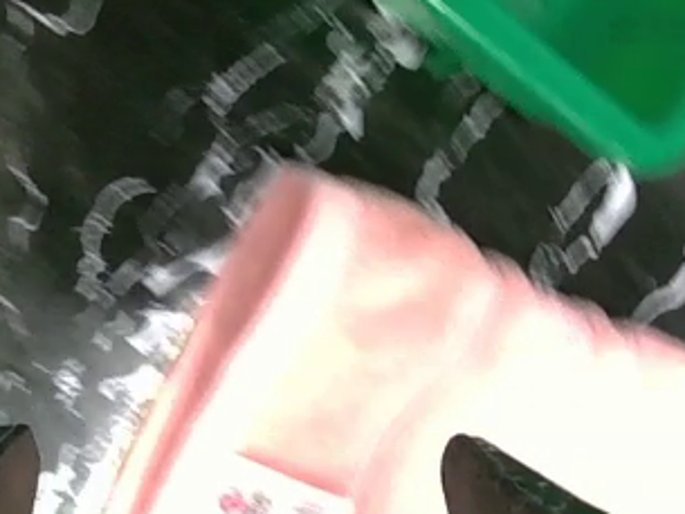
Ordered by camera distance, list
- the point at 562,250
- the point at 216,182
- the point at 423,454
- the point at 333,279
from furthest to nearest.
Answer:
the point at 562,250, the point at 423,454, the point at 216,182, the point at 333,279

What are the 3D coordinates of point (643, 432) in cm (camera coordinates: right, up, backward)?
(10.7, -6.3, -31.9)

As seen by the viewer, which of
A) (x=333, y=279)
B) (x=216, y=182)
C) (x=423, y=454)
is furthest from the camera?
(x=423, y=454)

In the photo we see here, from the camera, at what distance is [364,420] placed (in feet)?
0.946

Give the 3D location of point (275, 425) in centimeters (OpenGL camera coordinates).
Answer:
(-2.2, -5.4, -27.6)

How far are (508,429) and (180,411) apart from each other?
11.3cm

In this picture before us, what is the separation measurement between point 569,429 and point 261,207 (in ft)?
0.434

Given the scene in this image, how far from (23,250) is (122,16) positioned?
2.98 inches

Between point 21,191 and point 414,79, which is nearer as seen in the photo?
point 21,191

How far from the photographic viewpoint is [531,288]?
0.292m

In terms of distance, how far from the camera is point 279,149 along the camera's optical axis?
28.3 cm

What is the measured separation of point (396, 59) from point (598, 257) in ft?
0.344

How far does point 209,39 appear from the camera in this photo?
0.272 m

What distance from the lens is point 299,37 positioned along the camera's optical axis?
0.281m

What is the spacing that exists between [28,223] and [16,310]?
1.07 inches

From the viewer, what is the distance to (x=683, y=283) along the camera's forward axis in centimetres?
34.3

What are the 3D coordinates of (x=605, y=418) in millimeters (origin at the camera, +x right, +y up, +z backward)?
(91, -57, -312)

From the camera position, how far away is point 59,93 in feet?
0.848

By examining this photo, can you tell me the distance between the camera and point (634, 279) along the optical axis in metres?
0.335

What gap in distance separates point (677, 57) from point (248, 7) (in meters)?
0.126

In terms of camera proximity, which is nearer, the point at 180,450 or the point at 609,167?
the point at 180,450

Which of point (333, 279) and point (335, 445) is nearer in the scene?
point (333, 279)

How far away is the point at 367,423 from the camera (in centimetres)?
28.9
